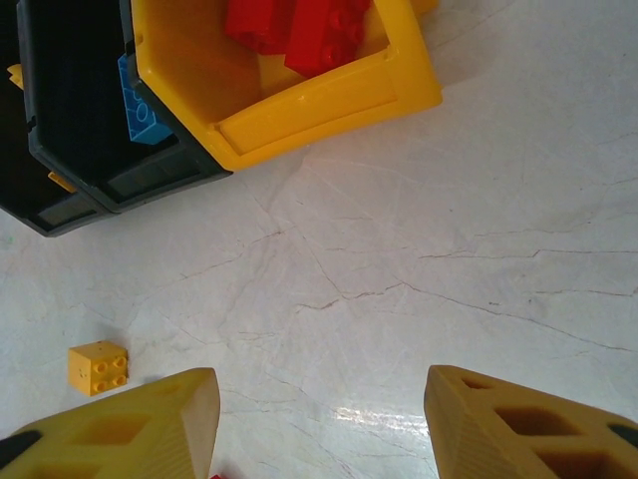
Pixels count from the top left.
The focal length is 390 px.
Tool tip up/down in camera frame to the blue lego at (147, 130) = Up.
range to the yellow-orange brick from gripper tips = 29 centimetres.
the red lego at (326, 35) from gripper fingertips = 15 centimetres.
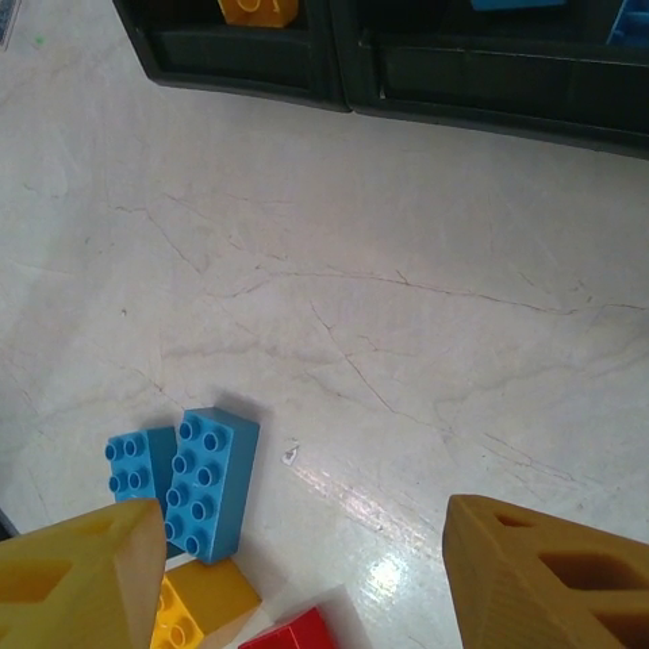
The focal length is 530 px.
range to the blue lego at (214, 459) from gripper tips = 15 centimetres.
